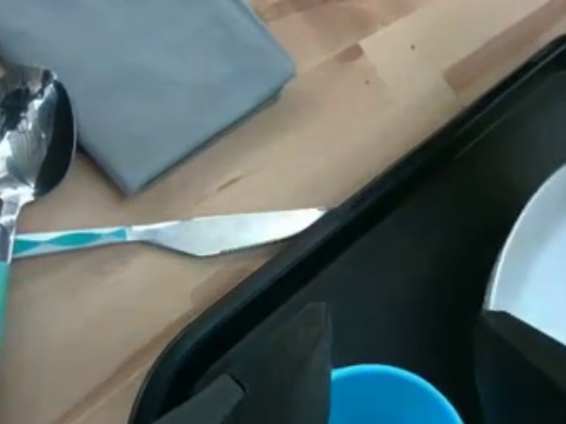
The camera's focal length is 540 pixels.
Projected onto the approach axis, the distance from the fingertips to the spoon comes to 0.13 meters.
For alignment with the teal-handled knife, the direction of travel is left.
The sideways correction needed to align the end effector with the spoon is 0.15 meters left.
